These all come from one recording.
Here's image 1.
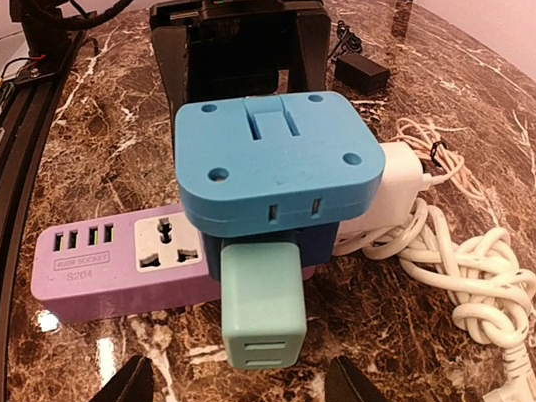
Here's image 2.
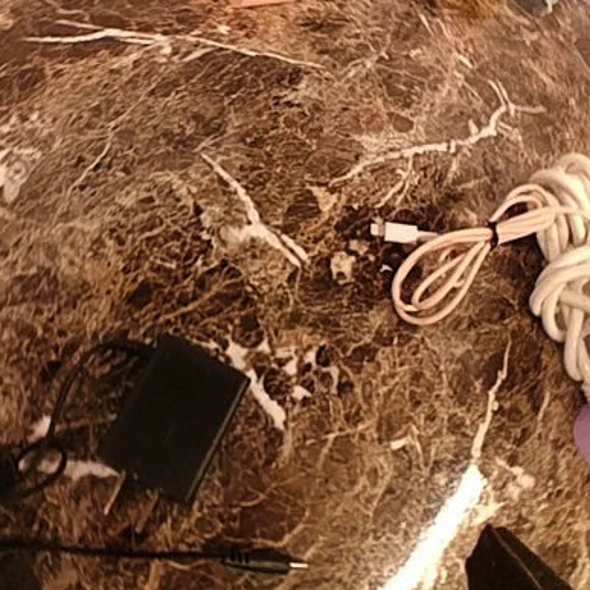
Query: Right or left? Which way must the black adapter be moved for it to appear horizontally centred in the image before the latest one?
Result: left
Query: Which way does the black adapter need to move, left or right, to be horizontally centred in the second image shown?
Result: right
